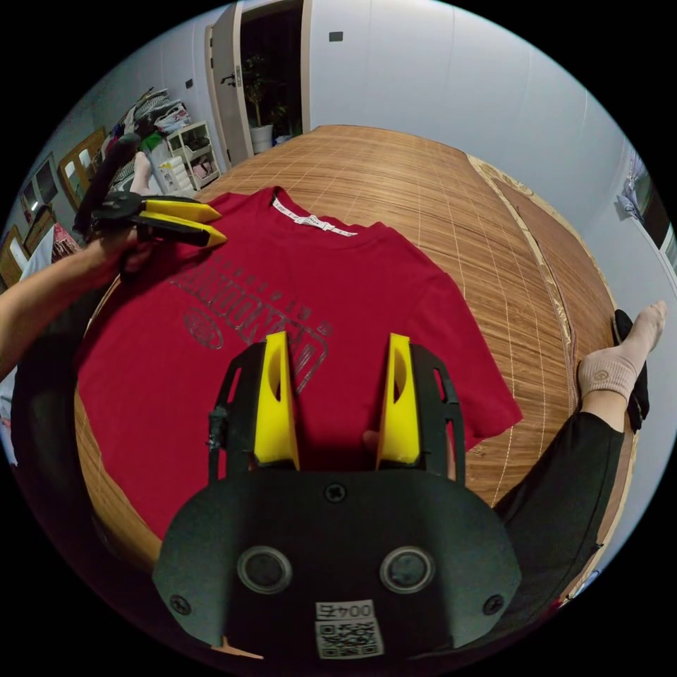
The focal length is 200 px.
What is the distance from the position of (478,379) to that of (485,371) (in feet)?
0.056

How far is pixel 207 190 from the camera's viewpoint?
37.6cm

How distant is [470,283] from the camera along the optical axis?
25.4 centimetres

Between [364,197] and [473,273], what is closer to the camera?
[473,273]

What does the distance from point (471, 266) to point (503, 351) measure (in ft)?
0.502

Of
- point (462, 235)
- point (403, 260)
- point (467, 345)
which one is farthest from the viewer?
point (462, 235)

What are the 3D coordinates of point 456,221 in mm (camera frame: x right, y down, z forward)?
(259, -259, 328)

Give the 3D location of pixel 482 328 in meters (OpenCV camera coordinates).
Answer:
(0.198, -0.018, 0.222)

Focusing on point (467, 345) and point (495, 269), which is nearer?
point (467, 345)

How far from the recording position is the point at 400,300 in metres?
0.223

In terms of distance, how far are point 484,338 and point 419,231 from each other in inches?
8.47

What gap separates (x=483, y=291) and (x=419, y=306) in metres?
0.135

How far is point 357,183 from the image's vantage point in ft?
1.232

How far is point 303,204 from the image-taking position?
0.327 meters

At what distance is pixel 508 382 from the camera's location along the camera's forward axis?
19.2cm

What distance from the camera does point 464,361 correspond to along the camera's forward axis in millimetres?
197

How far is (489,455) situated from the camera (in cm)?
15.9

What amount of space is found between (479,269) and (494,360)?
16.4 cm

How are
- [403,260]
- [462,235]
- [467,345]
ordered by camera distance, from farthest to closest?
[462,235] → [403,260] → [467,345]

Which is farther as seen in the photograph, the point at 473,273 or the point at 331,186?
the point at 331,186

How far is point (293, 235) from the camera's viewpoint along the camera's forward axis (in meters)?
0.272

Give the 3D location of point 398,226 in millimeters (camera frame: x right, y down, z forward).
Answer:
(111, -206, 304)

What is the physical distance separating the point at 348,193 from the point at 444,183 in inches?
13.61
